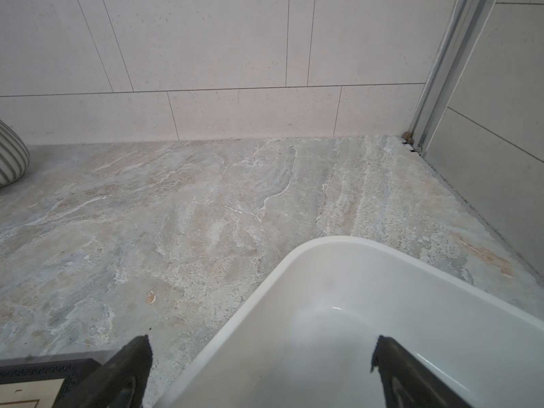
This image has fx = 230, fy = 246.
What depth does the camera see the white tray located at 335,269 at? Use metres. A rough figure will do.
Approximately 0.16 metres.
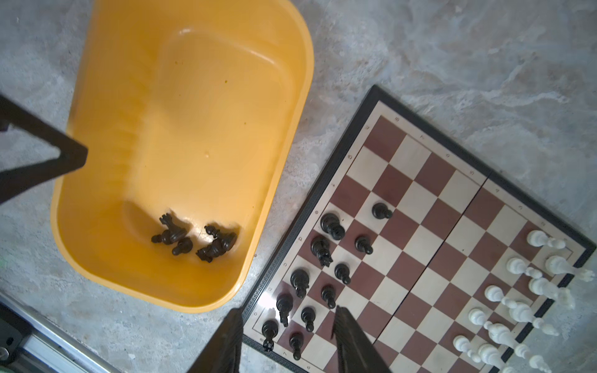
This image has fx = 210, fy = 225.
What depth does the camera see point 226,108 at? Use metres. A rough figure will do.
Approximately 0.22 metres.
